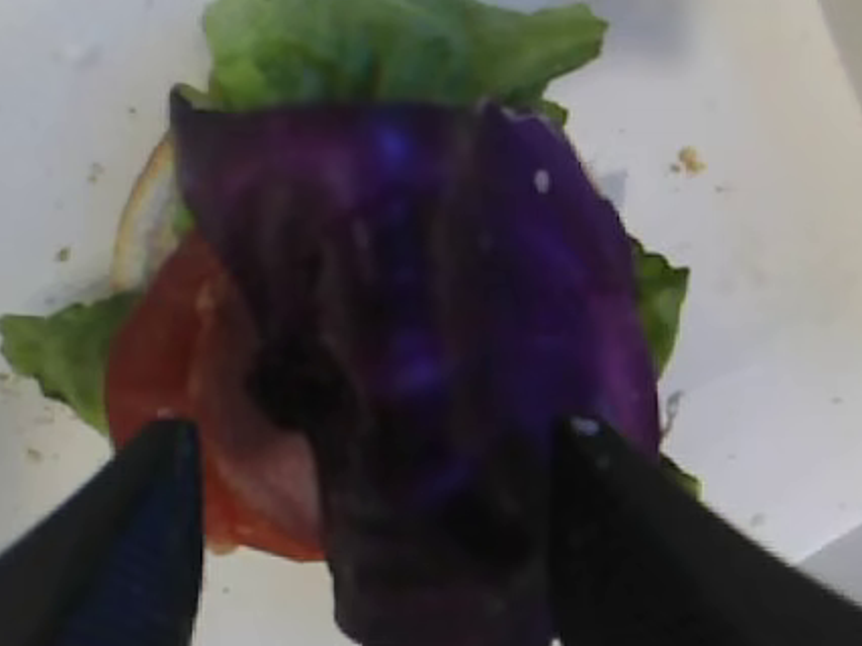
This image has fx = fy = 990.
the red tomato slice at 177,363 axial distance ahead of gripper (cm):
2.8
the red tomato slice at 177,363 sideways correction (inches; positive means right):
-1.2
